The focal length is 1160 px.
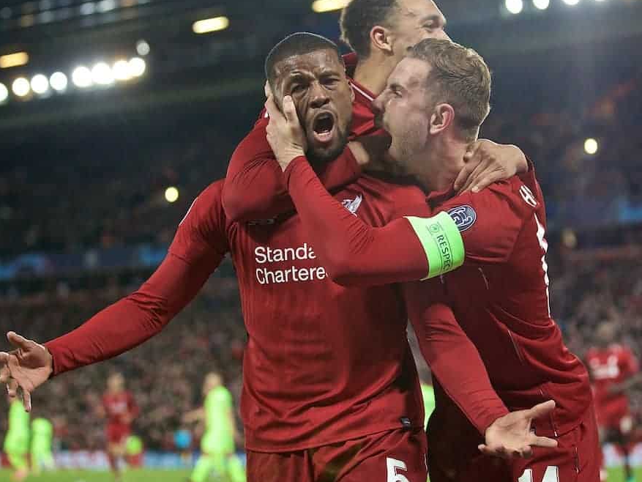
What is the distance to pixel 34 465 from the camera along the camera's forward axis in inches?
1117

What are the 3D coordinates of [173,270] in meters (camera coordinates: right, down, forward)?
(-0.51, 0.10, 4.04)

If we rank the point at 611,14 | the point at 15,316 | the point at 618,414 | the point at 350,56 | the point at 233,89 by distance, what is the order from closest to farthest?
the point at 350,56 < the point at 618,414 < the point at 611,14 < the point at 233,89 < the point at 15,316

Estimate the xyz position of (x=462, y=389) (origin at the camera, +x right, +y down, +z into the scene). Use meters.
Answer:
(0.44, 0.46, 3.58)

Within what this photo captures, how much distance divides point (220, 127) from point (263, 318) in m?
28.6

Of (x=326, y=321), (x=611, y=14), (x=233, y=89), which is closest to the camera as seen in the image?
(x=326, y=321)

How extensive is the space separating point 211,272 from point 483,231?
100 centimetres

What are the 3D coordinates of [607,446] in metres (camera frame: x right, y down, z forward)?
(5.42, 3.88, 21.67)

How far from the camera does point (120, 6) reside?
26.7 meters

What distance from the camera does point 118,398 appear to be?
862 inches

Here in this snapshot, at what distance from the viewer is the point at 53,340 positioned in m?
4.02

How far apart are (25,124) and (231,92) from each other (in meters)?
6.88

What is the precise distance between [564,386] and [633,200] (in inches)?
875

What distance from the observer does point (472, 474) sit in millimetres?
4171

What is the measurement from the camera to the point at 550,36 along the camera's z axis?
25368 mm

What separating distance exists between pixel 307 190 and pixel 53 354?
1.14 meters

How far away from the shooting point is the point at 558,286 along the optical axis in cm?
2583

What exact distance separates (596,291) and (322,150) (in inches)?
886

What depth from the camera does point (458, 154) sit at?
3.89m

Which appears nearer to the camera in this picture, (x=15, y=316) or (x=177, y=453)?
(x=177, y=453)

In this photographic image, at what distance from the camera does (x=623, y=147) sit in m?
26.8

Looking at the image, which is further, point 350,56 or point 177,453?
point 177,453
